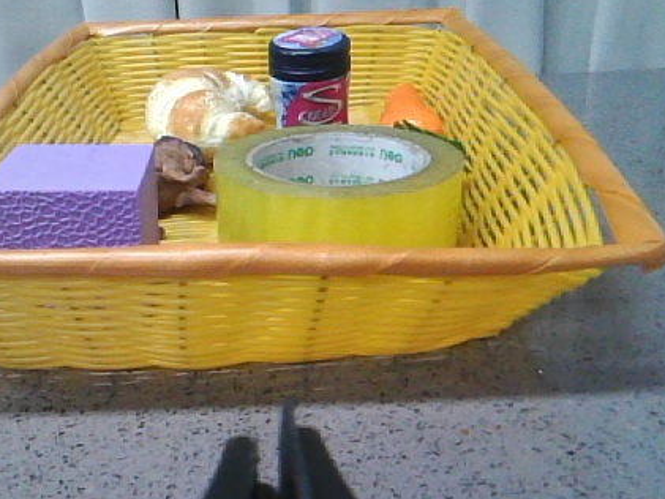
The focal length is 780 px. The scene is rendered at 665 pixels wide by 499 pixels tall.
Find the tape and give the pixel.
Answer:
(340, 182)

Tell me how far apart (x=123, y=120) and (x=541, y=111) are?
323 mm

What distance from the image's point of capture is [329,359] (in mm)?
296

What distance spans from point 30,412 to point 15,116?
23.3 centimetres

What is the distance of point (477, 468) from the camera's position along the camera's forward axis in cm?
24.5

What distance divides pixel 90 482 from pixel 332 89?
0.282 metres

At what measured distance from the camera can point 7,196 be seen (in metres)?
0.283

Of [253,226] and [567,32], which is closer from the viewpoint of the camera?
[253,226]

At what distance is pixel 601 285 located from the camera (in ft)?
1.173

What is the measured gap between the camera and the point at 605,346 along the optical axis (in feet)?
1.016

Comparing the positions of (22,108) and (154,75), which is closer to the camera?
(22,108)

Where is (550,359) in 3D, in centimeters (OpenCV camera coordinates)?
(8.2, 4.2, 30.2)

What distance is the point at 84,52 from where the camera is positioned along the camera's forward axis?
0.553 meters

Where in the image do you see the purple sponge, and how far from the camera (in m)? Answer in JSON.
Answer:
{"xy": [68, 193], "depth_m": 0.285}

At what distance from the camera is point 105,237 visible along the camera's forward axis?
0.293 m

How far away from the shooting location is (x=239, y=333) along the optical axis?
27.3cm

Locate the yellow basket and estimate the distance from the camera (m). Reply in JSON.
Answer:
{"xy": [236, 307], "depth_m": 0.260}

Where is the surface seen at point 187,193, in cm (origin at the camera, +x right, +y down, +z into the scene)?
(-8.0, -3.1, 42.5)

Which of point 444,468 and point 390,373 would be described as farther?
point 390,373

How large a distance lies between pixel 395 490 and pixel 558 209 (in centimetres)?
13.3
